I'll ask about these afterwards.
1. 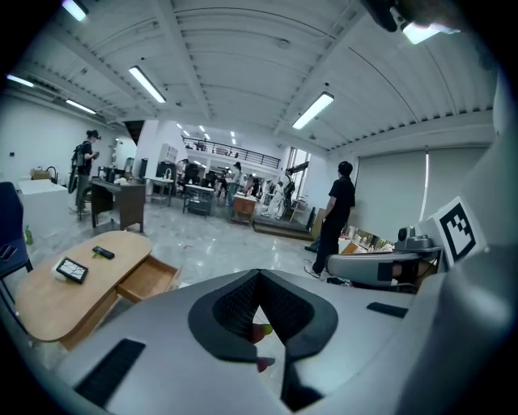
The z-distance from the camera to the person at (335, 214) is 4.5ft.
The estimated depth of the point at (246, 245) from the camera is 7.0ft.
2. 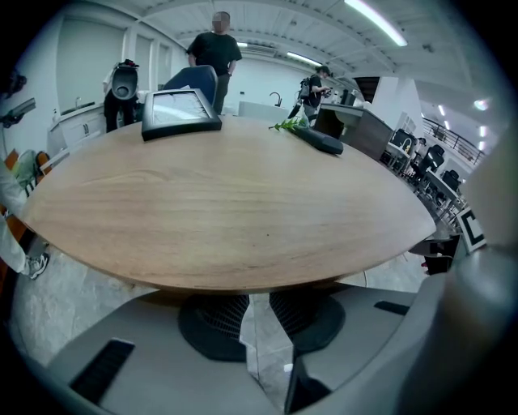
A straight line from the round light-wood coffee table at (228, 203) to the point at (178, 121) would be 0.5ft long.
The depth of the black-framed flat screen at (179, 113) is 0.5ft.
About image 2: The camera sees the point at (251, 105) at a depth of 4.7ft.
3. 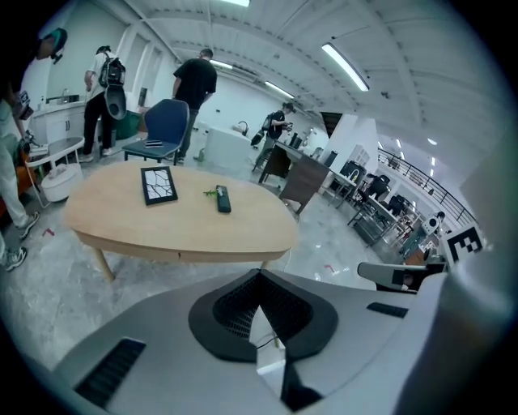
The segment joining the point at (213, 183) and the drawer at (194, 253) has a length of 1.3ft.
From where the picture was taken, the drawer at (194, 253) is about 1.0ft away.
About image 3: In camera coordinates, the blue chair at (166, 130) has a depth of 2.7ft.
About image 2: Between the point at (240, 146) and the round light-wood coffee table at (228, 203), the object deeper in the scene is the point at (240, 146).
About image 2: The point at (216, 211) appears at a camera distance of 0.2ft.
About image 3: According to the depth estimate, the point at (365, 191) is 8.4ft from the camera.
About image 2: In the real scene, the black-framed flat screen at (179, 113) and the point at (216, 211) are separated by 0.6ft, point to point.
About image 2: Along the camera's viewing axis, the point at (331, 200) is 0.3ft out.
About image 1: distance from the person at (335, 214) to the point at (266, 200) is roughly 9.9ft
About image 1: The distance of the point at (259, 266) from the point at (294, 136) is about 11.2ft.
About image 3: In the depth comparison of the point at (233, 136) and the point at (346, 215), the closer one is the point at (233, 136).
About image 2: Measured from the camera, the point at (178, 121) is 0.4ft away.
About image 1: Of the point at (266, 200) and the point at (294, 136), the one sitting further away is the point at (266, 200).
